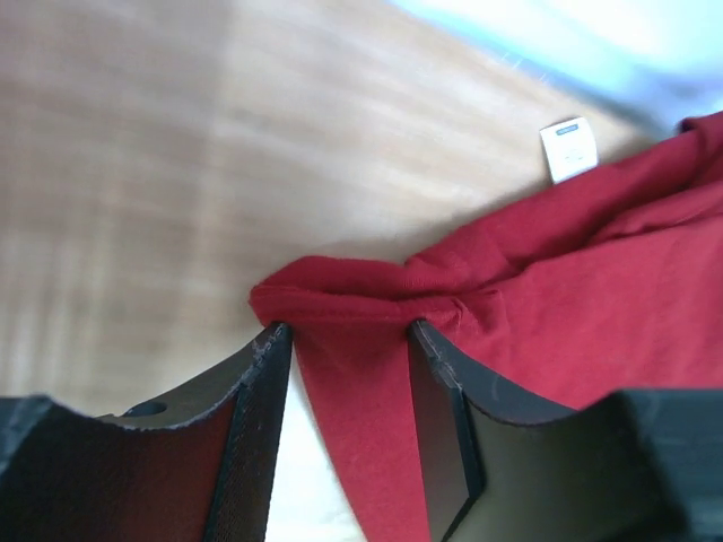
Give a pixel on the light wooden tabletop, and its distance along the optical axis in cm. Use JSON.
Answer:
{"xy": [170, 169], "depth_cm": 13.5}

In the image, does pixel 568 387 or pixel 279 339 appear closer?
pixel 279 339

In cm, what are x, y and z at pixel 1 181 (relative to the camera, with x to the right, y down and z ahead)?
(-9.8, -2.5, 11.9)

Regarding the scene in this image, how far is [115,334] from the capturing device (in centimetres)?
13.8

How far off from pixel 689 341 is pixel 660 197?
8.0 cm

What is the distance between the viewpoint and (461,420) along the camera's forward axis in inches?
3.03

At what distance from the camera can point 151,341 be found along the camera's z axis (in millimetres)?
143

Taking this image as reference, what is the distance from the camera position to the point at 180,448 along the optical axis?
0.176ft

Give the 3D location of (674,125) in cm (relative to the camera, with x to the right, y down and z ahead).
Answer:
(15.5, -7.3, 21.8)

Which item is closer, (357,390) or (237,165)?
(237,165)

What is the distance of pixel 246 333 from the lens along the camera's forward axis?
155mm

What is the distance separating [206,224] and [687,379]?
0.828ft

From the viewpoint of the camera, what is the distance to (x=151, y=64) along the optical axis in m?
0.128

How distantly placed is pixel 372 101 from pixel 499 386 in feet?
0.363

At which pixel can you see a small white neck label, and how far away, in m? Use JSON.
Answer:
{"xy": [568, 148], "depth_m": 0.196}

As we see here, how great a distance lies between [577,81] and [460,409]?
6.78 inches

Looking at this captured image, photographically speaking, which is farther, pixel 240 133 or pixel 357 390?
pixel 357 390

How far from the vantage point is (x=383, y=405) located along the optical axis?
17.5 centimetres

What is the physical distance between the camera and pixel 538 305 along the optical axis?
186mm
